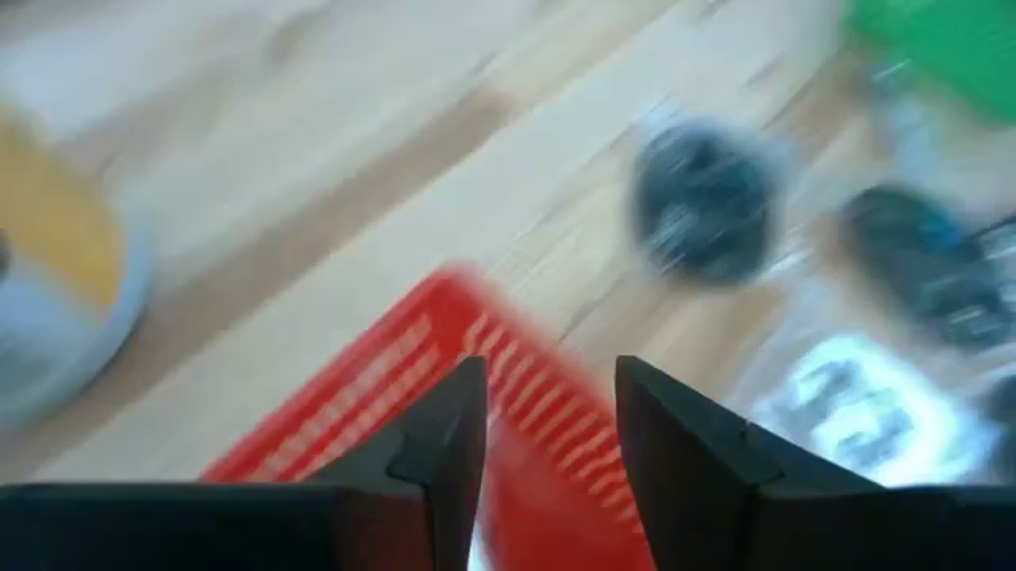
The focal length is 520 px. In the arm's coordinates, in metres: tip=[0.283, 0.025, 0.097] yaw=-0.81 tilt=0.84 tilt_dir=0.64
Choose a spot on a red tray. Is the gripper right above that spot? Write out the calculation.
Red tray: at (559, 514)
Spot straight below the gripper: (503, 462)
Offset right in the picture ~ 0.021 m
Offset up in the picture ~ -0.019 m
Picture right, in the arm's axes = (cos(yaw), sin(yaw)) = (cos(-0.81), sin(-0.81)) = (0.689, -0.724)
Picture up, in the arm's axes = (-sin(yaw), cos(yaw)) = (0.724, 0.689)
Move = offset right * picture right + offset up * picture up = 0.021 * (0.689, -0.724) + (-0.019) * (0.724, 0.689) = (0.001, -0.028) m
Goal = tip + move = (0.283, 0.025) + (0.001, -0.028) = (0.284, -0.003) m
Length of the move = sqrt(0.001**2 + (-0.028)**2) = 0.028 m
Lined up (within 0.02 m)? 0.028 >= 0.02, so no
